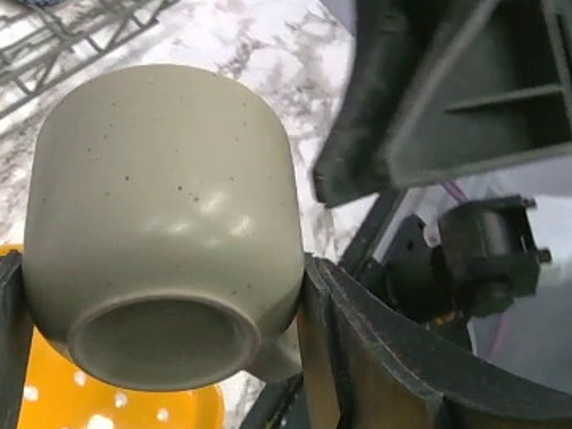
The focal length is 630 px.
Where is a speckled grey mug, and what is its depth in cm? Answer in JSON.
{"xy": [166, 261], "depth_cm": 11.4}
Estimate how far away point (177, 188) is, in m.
0.12
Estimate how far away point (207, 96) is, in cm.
13.5
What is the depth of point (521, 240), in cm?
48.6
